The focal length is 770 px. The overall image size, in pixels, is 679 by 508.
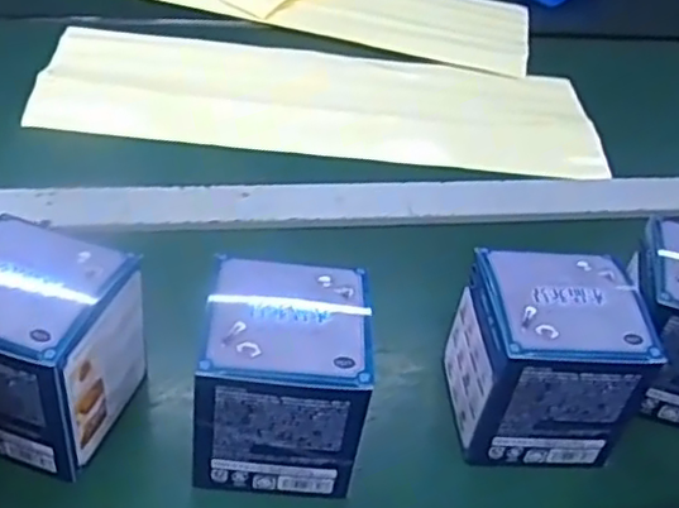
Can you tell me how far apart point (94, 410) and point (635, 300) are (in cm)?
28.3

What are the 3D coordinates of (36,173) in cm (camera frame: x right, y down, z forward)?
(-26.0, -6.9, 65.3)

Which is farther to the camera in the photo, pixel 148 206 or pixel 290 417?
pixel 148 206

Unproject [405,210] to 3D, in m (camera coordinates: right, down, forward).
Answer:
(0.050, -0.034, 0.597)

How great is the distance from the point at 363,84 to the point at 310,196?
6.82 inches

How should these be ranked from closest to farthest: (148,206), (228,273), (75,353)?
(75,353) < (228,273) < (148,206)

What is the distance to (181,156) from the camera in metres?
0.654

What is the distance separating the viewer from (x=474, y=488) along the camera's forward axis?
0.423 m

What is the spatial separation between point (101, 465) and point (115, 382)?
2.16 inches

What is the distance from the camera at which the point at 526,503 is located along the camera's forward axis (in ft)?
1.375

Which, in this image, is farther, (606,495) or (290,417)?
(606,495)

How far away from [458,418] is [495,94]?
355mm

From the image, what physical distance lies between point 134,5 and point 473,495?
0.584 metres

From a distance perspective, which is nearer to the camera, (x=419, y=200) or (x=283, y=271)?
(x=283, y=271)

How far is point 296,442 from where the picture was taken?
0.374 meters

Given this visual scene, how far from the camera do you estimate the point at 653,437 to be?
0.461m

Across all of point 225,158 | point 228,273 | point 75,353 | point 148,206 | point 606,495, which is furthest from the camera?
point 225,158

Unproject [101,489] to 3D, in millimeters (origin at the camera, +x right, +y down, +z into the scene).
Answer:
(-130, 129, 422)

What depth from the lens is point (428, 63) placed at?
2.421ft

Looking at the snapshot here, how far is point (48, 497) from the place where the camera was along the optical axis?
40.7cm

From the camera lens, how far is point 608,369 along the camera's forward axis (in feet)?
1.275

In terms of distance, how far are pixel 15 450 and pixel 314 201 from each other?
281mm

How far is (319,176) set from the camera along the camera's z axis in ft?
2.118
